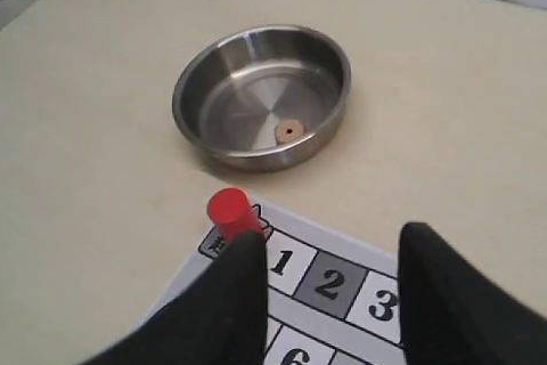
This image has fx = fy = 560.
How wide must the gripper open to fit around the bowl at column 259, row 102? 17.0 cm.
I want to know how far the bowl at column 259, row 102 is from the camera. 59.4 cm.
